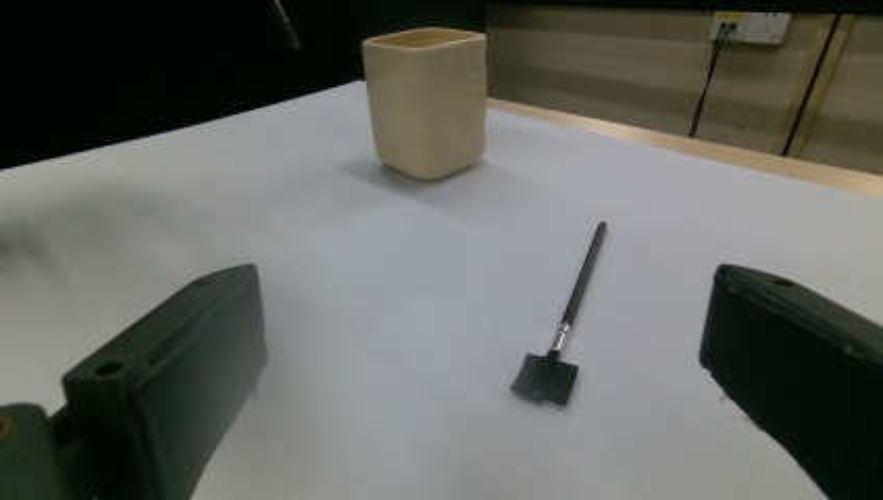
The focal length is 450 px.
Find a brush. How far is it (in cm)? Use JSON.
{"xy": [546, 376], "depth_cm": 20.8}
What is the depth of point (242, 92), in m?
0.861
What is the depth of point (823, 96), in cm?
114.1
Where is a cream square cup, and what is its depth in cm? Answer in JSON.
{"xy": [423, 63], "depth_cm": 33.4}
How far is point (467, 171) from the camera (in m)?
0.408
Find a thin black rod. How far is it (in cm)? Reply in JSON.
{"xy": [569, 317], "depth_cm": 24.1}
